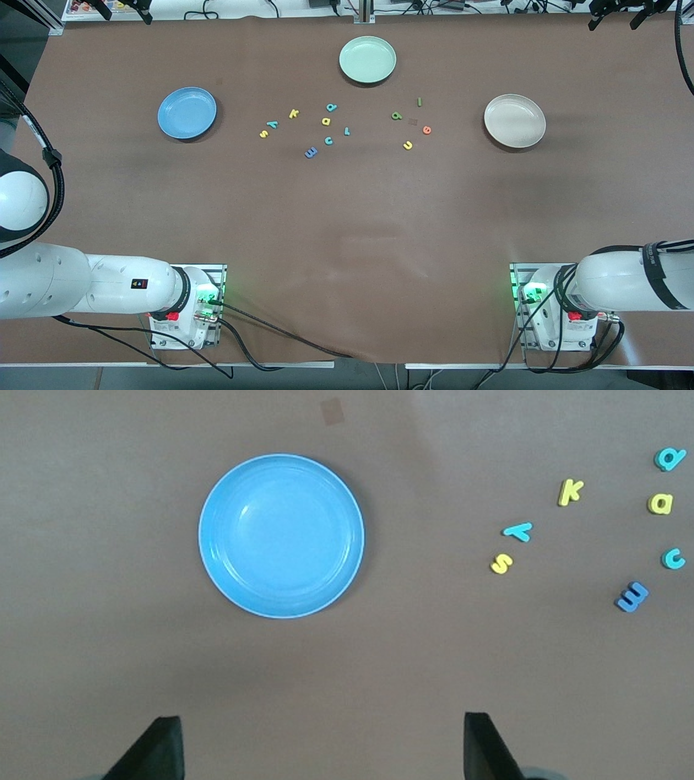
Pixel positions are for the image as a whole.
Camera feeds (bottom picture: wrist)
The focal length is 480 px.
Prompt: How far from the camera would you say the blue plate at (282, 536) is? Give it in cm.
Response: 58.7 cm

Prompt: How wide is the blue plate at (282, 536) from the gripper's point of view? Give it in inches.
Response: 7.8 in

